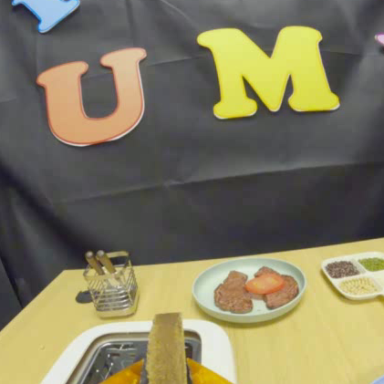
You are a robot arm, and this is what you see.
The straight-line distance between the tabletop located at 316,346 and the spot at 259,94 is 686 mm.
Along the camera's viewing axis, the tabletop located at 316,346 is 322 mm out.
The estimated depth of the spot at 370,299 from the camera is 394 mm.
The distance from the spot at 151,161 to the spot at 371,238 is 701 mm.
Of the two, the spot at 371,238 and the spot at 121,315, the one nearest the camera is the spot at 121,315.
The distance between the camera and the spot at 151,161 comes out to 775 mm.
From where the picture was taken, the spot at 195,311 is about 472 mm away.
